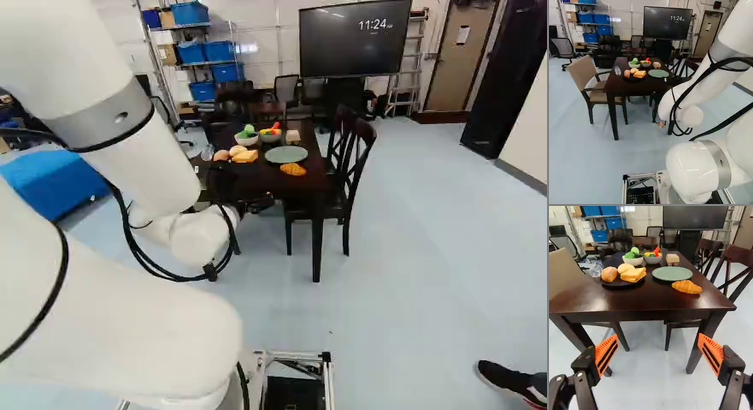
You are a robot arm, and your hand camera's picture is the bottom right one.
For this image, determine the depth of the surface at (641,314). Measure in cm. The depth is 40.0 cm.
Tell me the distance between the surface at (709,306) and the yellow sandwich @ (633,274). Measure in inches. It comes to 16.0 in.
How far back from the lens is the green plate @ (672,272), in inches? Its depth is about 26.5 in.
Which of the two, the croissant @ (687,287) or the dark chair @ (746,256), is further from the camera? The dark chair, by depth.
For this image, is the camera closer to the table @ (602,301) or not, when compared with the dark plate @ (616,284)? Yes
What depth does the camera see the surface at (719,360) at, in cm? About 11.1 cm from the camera.
